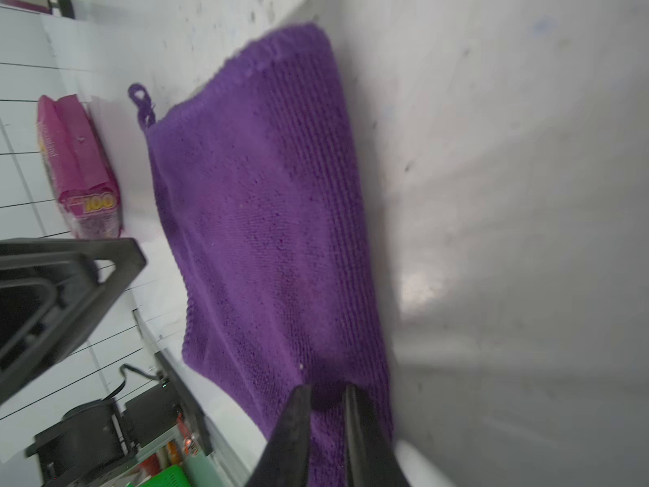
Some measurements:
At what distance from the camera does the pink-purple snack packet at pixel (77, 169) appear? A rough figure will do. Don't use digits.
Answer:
thirteen inches
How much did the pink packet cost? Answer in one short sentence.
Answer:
The photo doesn't show what the packet cost.
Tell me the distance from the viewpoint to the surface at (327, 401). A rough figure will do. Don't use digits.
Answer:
four inches
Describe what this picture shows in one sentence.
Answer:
A purple cloth with a small hanging loop lies on a shiny white surface near dark gripper fingers, with a pink packet and some dark equipment off to the side.
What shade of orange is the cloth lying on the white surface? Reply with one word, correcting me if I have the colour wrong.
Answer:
Purple
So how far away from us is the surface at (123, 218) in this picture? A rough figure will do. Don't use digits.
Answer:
fourteen inches
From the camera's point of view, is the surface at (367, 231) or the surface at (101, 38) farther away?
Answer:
the surface at (101, 38)
